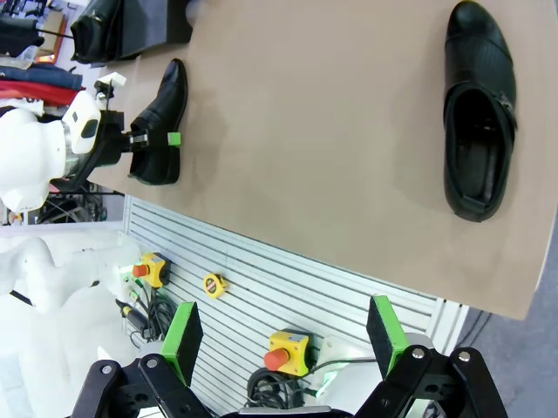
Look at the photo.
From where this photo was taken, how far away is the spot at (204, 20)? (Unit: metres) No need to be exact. That's 0.58 metres.
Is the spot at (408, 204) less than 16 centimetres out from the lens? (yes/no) no
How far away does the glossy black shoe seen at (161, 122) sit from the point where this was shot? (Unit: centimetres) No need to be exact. It's 57 centimetres away.
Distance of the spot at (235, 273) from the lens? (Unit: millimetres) Close to 735 millimetres.
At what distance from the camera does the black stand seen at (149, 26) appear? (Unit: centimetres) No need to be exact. The black stand seen at (149, 26) sits about 58 centimetres away.
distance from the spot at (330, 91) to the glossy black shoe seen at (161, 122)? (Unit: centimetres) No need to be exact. Best guess: 33 centimetres.
